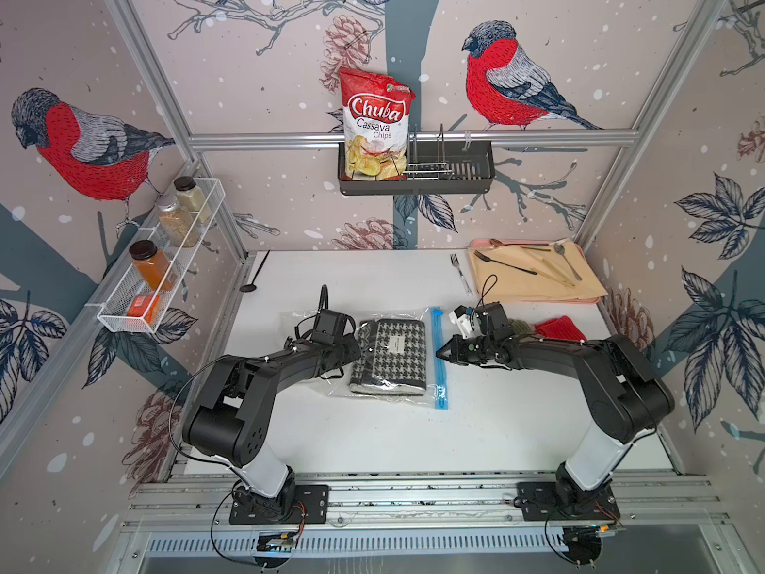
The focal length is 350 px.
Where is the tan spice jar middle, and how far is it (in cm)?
(178, 222), 76.1 cm
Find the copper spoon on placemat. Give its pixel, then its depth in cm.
(495, 243), 124.1 cm
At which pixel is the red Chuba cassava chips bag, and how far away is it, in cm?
(375, 107), 79.7 cm
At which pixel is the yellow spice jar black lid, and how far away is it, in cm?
(188, 195), 81.9 cm
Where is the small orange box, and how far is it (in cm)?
(143, 306), 68.4 cm
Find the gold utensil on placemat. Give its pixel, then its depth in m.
(562, 278), 1.152 m
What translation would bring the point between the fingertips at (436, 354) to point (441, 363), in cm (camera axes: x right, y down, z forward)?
1.1, 1.9, -1.3
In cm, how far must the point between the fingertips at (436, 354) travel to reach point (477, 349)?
14.3
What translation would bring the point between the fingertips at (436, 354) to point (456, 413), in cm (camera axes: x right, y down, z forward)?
4.1, 13.1, -6.6
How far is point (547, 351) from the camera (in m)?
0.613
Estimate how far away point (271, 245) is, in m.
1.263
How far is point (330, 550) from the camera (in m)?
0.704
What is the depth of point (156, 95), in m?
0.846
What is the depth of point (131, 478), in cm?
75.5
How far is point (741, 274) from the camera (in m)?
0.698
